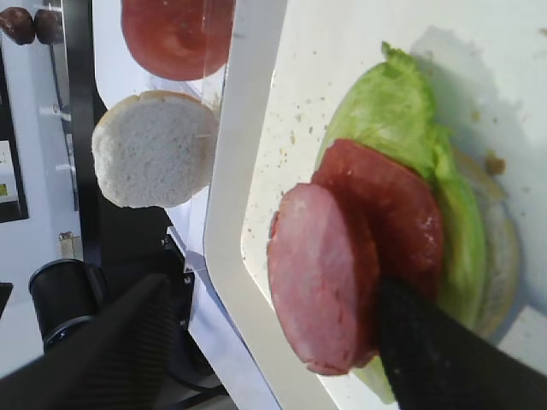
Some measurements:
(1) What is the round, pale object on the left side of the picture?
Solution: It looks like a piece of a bread bun.
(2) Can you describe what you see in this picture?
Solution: A slice of pinkish meat is held up near a reddish slice and green lettuce on a white surface, with a round piece of bread and some equipment off to the left.
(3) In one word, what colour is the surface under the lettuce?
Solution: White
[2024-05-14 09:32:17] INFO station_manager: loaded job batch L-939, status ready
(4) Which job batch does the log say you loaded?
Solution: Batch L-939
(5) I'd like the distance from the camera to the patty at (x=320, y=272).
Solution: 4.8 inches or so.
